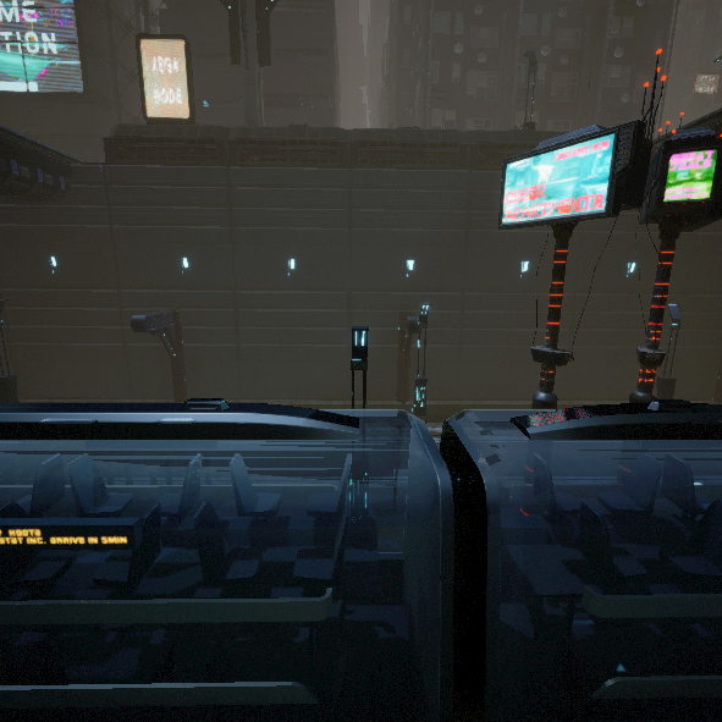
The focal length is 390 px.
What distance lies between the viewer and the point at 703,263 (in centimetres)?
2072

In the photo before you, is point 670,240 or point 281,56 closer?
point 670,240

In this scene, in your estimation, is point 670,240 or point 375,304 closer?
point 670,240

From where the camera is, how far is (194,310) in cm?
2048

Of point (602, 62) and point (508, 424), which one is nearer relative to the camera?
point (508, 424)

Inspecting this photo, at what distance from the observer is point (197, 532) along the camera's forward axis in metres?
4.01

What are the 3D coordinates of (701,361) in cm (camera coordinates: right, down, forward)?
(1890, -1, 2167)

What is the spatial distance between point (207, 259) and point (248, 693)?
768 inches

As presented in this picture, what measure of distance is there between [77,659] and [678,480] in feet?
29.0

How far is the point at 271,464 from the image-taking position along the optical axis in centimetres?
1417

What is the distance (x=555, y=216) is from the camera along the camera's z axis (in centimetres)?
812

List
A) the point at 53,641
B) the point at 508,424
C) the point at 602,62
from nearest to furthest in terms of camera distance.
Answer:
the point at 53,641 < the point at 508,424 < the point at 602,62

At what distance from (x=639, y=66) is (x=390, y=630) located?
39.8 m

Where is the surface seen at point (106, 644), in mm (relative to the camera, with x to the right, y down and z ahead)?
(-3725, 4149, 5752)

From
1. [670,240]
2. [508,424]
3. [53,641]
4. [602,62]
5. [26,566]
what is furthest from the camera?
[602,62]

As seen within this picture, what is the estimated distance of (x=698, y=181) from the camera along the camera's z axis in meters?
7.39

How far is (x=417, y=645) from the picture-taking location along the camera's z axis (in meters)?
5.14

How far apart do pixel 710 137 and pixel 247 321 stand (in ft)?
60.6

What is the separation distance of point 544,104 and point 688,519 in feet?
102

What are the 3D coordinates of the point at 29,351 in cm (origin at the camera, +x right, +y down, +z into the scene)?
(-1755, -53, 2074)

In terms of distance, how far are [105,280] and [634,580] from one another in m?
23.7

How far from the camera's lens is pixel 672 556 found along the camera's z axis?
14.7ft

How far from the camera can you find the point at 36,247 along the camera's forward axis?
19.9m
